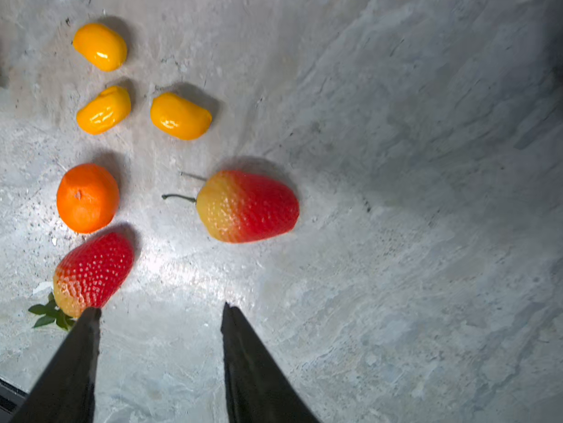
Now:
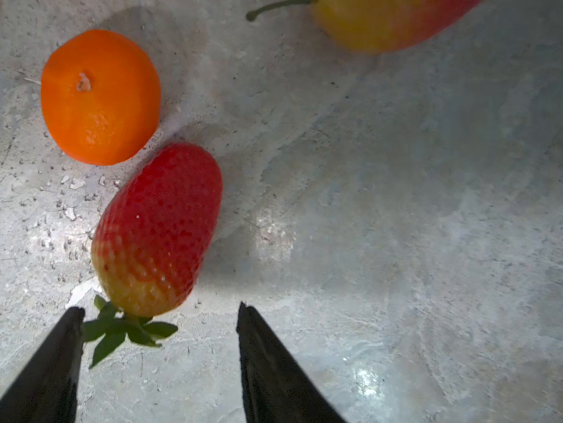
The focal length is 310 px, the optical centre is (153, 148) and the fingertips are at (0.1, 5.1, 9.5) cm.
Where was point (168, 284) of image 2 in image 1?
[82, 305]
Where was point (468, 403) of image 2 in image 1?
out of view
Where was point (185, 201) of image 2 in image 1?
[107, 267]
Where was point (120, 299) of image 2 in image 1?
[59, 301]
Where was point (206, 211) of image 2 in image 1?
[117, 276]
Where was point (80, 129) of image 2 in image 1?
[71, 212]
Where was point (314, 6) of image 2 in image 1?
[195, 204]
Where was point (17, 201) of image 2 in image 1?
[29, 221]
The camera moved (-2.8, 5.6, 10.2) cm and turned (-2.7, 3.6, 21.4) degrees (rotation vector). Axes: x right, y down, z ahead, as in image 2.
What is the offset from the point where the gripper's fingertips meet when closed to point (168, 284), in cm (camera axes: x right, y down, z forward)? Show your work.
Same point in image 1: (82, 305)
Lens distortion: small, but non-square pixels can throw off triangulation
Estimated depth: about 10.2 cm
Right of the camera: about 0.5 cm
Down from the camera: about 4.2 cm
From the fingertips = (right, down, depth) - fingertips = (0.5, 4.2, 10.2) - (0.1, 5.1, 9.5) = (0.4, -0.9, 0.7) cm
Is that point where the fingertips would close? maybe
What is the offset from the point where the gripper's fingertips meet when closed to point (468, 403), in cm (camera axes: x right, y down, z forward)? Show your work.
Same point in image 1: out of view, so can't triangulate
Estimated depth: about 13.0 cm
Right of the camera: about 13.2 cm
Down from the camera: about 10.1 cm
From the fingertips = (right, down, depth) - fingertips = (13.2, 10.1, 13.0) - (0.1, 5.1, 9.5) = (13.1, 5.0, 3.5) cm
Is that point where the fingertips would close? no
